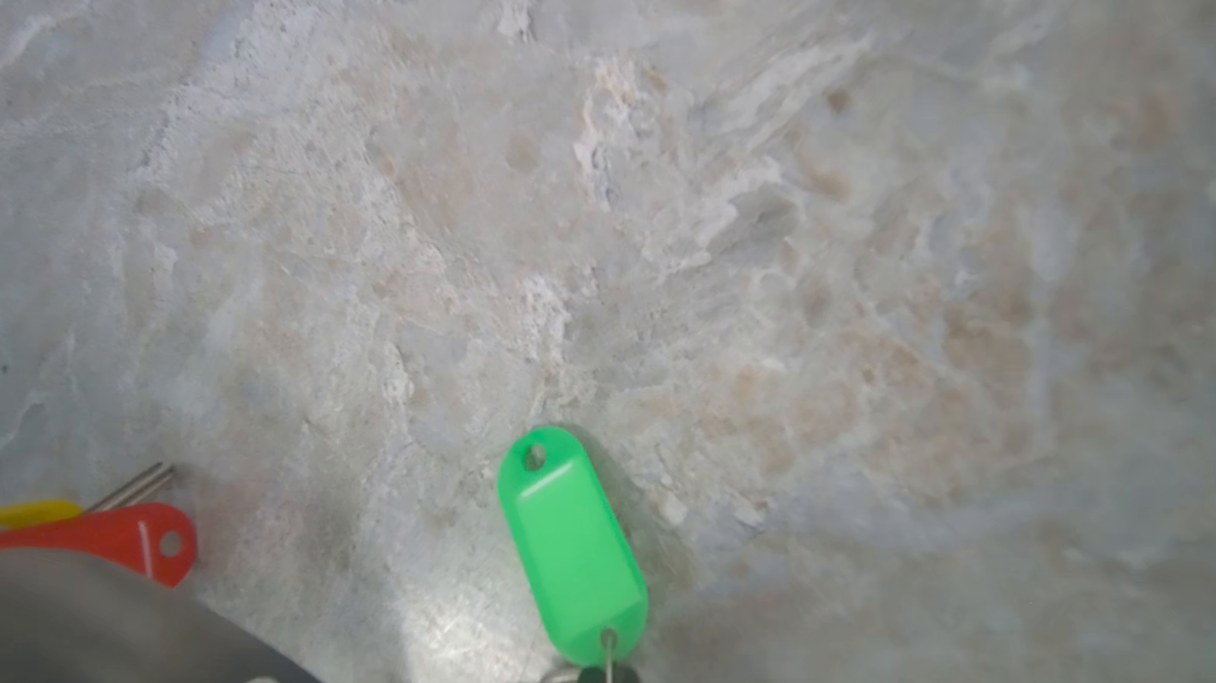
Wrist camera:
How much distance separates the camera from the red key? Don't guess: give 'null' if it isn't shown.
I'd estimate 4.7 inches.

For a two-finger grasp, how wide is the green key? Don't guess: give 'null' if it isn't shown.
Best guess: 0.8 inches.

